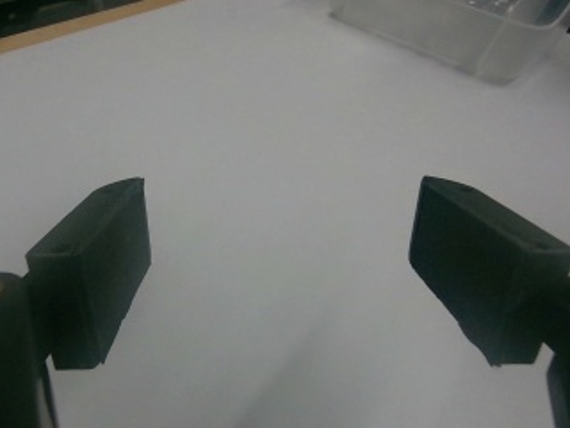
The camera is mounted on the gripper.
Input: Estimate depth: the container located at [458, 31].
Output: 36.5 centimeters
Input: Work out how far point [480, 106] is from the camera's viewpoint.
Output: 34.2 centimeters
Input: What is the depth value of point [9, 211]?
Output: 20.1 centimeters
